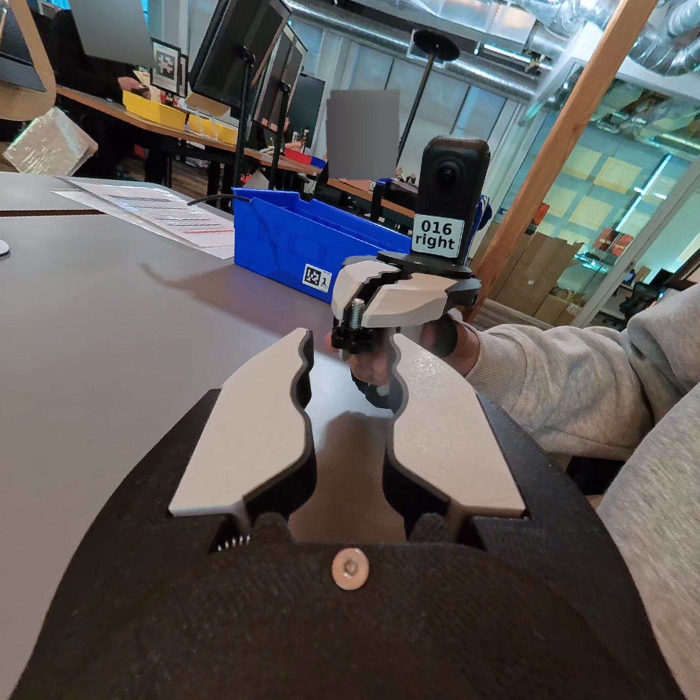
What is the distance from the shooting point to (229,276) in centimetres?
43.4

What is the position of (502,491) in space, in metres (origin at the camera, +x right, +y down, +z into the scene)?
(0.032, 0.030, 0.065)

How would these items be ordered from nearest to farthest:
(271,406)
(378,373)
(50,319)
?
(271,406), (378,373), (50,319)

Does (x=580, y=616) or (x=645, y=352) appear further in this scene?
(x=645, y=352)

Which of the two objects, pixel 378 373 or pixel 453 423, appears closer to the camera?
pixel 453 423

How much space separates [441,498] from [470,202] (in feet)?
0.722

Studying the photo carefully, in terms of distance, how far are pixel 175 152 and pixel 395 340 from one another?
2.659 m

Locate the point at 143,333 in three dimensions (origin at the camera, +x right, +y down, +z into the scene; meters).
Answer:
(-0.179, -0.014, 0.276)

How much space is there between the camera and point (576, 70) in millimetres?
3485

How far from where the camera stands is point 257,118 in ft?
3.983

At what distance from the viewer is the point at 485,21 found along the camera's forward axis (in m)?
3.934

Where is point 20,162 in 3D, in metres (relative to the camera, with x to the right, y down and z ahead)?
(-1.929, -1.096, 1.889)

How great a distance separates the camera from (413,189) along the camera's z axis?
5.287ft

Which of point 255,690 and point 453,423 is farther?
point 453,423

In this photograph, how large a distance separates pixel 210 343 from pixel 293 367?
22.2 centimetres

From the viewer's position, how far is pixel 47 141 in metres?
1.898

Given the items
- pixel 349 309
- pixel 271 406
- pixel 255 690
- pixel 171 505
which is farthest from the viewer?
pixel 349 309

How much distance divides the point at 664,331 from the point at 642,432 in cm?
9.5

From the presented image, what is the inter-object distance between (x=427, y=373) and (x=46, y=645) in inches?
3.72

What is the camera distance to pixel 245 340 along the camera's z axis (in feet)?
1.039

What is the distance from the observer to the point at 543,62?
13.970ft

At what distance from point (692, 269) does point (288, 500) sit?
90.5cm

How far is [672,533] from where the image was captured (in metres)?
0.160
